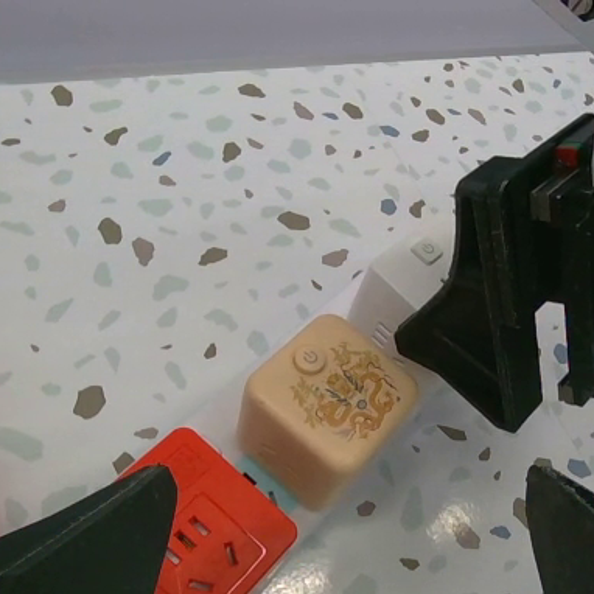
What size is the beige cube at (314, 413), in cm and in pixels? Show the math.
True span ≈ 7.1 cm
Endpoints: (265, 468), (375, 345)
Span in the image = sqrt((375 - 265)^2 + (468 - 345)^2) = 165 px
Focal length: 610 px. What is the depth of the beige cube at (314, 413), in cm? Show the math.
Distance = focal length * true span / span in the image = 610 * 7.1 / 165 = 26.2 cm
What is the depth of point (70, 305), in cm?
32.7
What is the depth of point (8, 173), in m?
0.36
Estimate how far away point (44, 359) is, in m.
0.31
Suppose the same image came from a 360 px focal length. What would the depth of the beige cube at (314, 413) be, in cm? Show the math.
Distance = focal length * true span / span in the image = 360 * 7.1 / 165 = 15.5 cm
